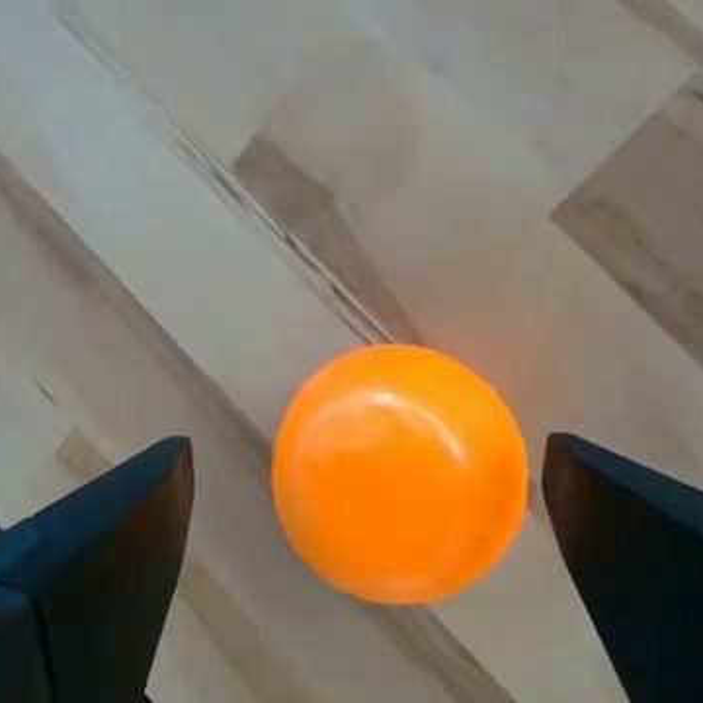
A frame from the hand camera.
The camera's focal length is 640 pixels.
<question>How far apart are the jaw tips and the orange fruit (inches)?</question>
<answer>approx. 0.2 inches</answer>
